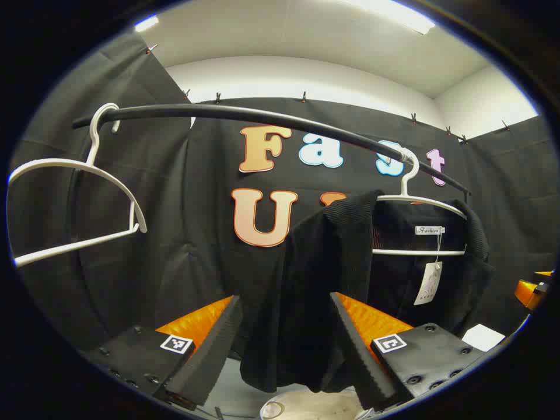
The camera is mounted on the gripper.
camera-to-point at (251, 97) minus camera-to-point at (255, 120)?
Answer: ~87.7 cm
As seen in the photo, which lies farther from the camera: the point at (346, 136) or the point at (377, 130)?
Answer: the point at (377, 130)
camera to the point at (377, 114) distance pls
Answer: ~99.0 cm
